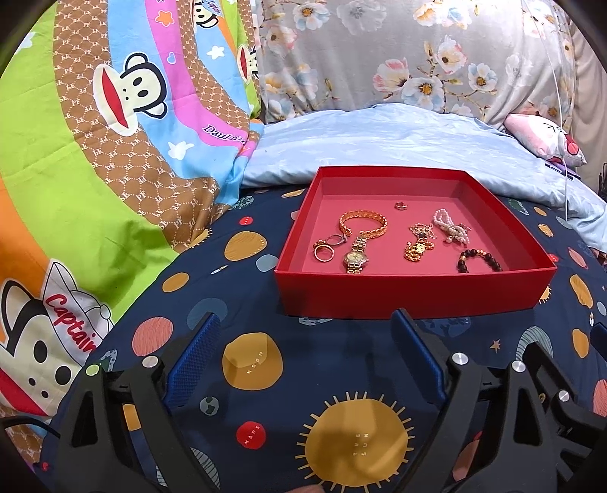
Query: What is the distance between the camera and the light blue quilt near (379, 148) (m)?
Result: About 0.458 meters.
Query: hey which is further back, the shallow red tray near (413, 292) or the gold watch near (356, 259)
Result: The gold watch.
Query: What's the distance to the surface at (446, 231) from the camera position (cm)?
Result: About 24.9 centimeters.
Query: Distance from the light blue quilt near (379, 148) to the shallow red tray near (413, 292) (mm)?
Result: About 410 millimeters.
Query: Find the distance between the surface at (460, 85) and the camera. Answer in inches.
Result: About 28.0 inches.
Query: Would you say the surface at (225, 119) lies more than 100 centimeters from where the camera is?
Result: No.
